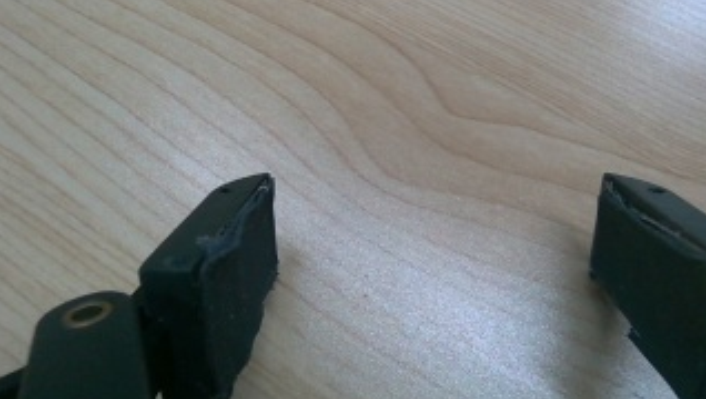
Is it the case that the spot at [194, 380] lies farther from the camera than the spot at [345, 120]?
Nope.
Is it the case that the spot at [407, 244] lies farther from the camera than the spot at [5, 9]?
Nope.
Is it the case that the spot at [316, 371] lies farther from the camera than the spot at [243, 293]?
Yep.
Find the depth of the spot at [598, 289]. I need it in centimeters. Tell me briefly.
Along the camera's viewing axis, the spot at [598, 289] is 10.8 cm out.
